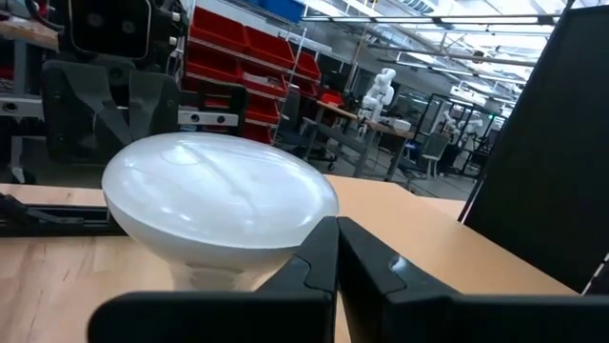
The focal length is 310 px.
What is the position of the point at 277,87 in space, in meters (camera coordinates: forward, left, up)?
(3.194, 0.297, 0.884)

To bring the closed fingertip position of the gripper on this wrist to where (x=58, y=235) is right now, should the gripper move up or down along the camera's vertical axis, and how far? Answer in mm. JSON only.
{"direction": "down", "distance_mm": 84}

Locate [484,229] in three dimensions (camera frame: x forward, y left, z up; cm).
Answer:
(119.2, -69.8, -22.1)

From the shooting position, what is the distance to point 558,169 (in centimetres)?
101.9

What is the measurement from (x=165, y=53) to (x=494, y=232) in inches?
50.96

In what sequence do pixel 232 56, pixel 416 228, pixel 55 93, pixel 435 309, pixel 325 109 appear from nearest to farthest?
1. pixel 435 309
2. pixel 55 93
3. pixel 416 228
4. pixel 232 56
5. pixel 325 109

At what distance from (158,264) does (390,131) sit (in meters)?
3.096

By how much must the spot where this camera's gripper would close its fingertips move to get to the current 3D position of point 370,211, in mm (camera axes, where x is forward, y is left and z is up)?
(915, -205, -110)

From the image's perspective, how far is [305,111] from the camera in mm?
3912

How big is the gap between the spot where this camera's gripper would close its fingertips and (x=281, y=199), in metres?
0.024

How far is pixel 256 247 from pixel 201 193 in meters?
0.030

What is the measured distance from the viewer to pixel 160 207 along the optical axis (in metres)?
0.103

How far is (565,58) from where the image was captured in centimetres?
100.8

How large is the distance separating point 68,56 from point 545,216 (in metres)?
1.306

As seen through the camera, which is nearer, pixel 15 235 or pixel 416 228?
pixel 15 235

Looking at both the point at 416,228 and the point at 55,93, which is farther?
the point at 416,228

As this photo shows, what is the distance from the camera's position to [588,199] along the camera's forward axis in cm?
95.4

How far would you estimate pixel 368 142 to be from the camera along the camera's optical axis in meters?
3.408

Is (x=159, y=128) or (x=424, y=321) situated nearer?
(x=424, y=321)

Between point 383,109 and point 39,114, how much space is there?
3380 mm

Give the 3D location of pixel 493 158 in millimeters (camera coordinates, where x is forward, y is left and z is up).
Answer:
(1184, -727, 53)

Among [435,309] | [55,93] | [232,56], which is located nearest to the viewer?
[435,309]

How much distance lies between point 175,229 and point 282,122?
358.8 cm

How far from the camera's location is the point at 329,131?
3.722 meters

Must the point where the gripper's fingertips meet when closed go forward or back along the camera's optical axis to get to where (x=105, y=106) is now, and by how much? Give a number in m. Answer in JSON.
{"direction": "forward", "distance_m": 0.056}

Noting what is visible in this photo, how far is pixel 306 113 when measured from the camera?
3.937 meters

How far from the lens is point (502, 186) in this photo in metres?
1.152
